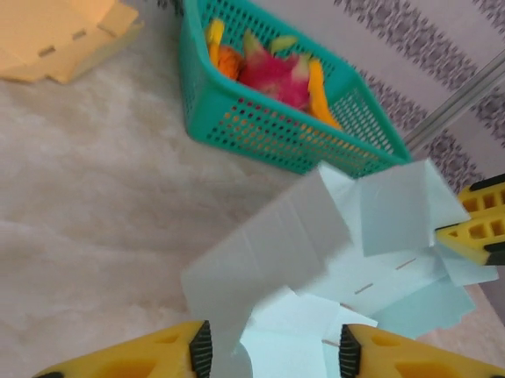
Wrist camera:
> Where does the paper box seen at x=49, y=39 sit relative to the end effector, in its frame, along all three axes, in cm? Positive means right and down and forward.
-24, -8, +33
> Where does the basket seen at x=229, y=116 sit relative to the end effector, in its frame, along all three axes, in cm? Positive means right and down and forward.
-5, +0, +31
